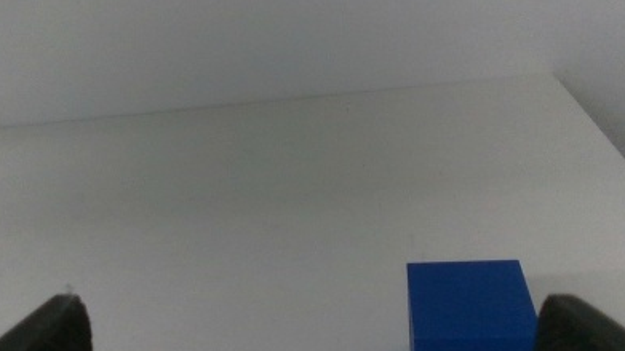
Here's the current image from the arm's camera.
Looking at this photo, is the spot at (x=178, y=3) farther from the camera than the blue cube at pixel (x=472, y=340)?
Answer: Yes
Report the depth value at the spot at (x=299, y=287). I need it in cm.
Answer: 41.6 centimeters
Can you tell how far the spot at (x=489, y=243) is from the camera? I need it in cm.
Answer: 44.3 centimeters
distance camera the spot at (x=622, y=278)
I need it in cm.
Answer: 40.9 centimeters
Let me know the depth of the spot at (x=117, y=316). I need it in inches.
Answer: 15.8 inches
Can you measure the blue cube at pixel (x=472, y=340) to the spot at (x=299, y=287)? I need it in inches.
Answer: 5.6 inches
